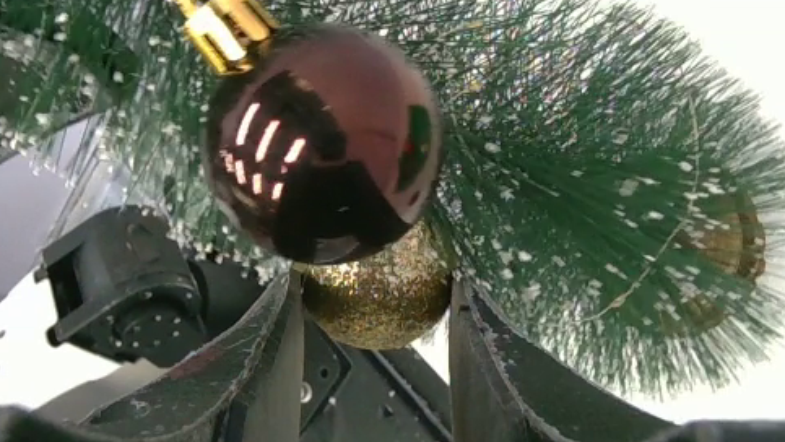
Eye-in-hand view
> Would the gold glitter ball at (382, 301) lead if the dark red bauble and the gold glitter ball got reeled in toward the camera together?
no
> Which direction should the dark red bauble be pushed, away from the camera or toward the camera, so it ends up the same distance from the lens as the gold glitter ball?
away from the camera
